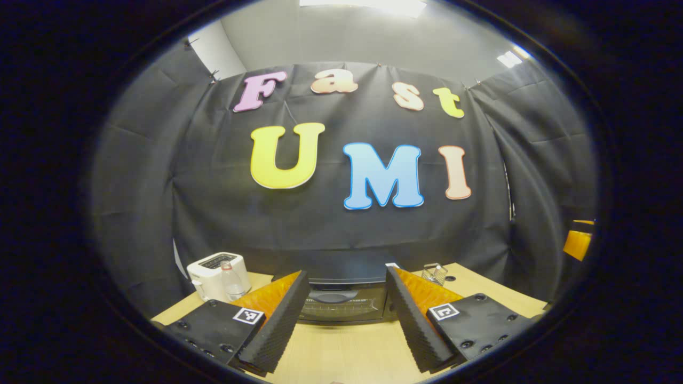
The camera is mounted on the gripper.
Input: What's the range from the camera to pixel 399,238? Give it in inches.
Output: 27 inches
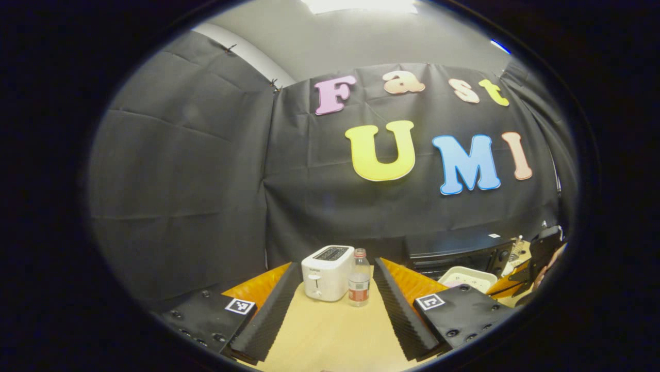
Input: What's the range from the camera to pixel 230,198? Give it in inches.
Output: 28 inches
